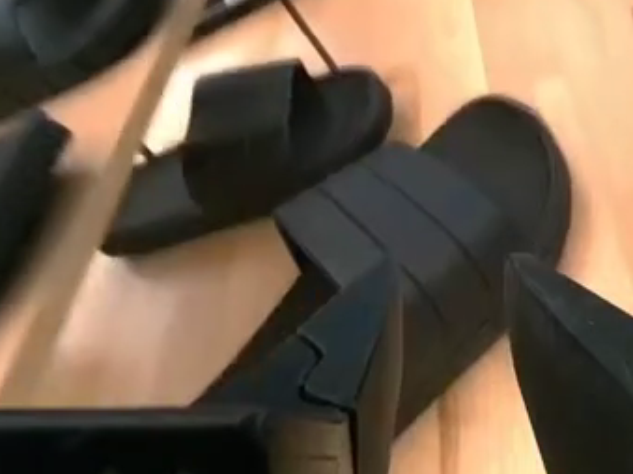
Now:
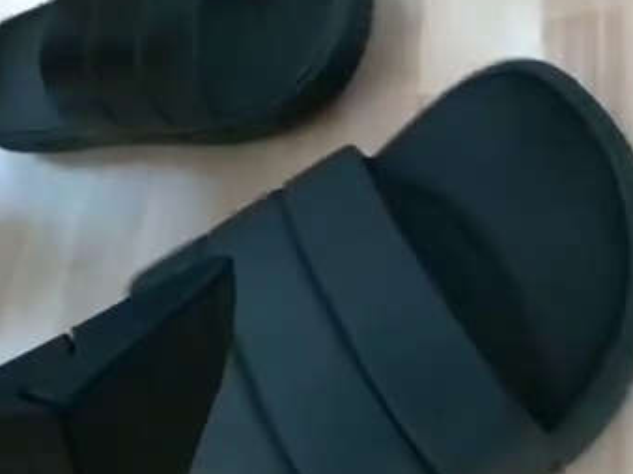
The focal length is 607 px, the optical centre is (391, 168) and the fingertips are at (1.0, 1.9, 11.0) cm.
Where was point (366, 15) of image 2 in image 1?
[389, 107]
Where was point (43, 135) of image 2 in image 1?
[170, 222]
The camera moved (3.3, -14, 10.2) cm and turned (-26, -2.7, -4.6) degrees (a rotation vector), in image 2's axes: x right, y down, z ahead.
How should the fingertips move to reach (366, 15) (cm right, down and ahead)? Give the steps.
In image 1: (389, 107)
Lens distortion: small
With the camera's turn undone = (389, 107) rotated by (26, 2.7, 4.6) degrees = (438, -206)
Disparity in y = -206 - 15 = -221 px
Pixels from centre = -206 - 168 = -374 px
Depth = (focal length × move down - pixels from centre × move ahead) / disparity = (607 × (-14) - (-374) × 10.2) / (-221) = (-8498 - (-3814.8)) / (-221) = -4683.2 / (-221) = 21.2 cm
Right of the camera = (x - centre x) × depth / focal length = (366 - 391) × 21.2 / 607 = -0.9 cm
Down from the camera = (y - centre y) × depth / focal length = (15 - 168) × 21.2 / 607 = -5.3 cm
Offset = (right, down, depth) - fingertips = (-0.9, -5.3, 21.2) - (1.0, 1.9, 11.0) = (-1.9, -7.2, 10.2) cm
Between the fingers? no
